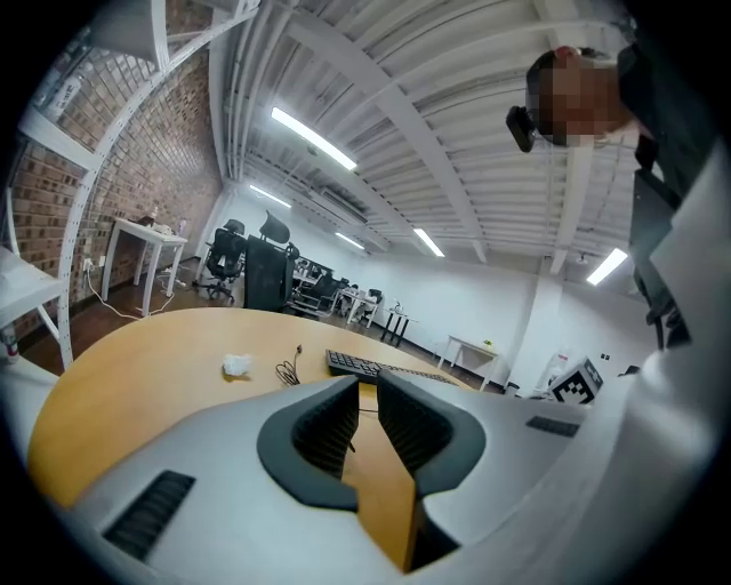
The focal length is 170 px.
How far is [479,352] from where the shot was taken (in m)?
3.188

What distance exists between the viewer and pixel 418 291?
4.722 meters

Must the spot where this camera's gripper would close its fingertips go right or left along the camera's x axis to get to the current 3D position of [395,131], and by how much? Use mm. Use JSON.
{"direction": "right", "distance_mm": 343}

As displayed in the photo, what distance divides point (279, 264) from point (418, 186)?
2.599 meters

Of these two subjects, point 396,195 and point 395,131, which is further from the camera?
point 396,195

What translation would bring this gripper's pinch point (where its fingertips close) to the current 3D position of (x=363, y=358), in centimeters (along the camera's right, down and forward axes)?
(-2.0, 17.1, 43.4)

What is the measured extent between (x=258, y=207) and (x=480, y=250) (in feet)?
18.760

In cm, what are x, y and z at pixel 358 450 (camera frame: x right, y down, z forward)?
(-1.3, 22.7, 19.1)

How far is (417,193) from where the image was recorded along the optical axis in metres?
2.804

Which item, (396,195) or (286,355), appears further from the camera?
(396,195)

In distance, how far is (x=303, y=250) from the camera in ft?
15.518

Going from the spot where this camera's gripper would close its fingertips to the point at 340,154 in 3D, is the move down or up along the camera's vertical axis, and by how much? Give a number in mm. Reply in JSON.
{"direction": "up", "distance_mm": 1618}

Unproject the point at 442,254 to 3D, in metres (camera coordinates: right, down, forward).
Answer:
(1.705, -0.813, 3.687)

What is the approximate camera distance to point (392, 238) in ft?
17.296

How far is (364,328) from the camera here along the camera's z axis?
447.9cm

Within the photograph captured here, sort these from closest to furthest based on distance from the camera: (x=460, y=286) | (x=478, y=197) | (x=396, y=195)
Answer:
(x=478, y=197)
(x=396, y=195)
(x=460, y=286)

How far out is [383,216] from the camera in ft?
11.896

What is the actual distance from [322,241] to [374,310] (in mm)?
2525

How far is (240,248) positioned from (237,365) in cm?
272.5

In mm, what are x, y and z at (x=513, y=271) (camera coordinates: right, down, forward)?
(3215, -412, 3126)

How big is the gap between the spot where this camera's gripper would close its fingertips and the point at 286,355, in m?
0.334

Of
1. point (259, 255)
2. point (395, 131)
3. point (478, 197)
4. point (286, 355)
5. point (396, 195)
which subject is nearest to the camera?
point (286, 355)

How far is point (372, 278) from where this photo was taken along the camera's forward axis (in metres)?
5.616

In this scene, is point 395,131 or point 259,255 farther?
point 395,131

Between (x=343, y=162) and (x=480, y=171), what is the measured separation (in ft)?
5.802

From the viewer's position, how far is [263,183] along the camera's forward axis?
3.704 metres

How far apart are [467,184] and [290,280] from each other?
2723 millimetres
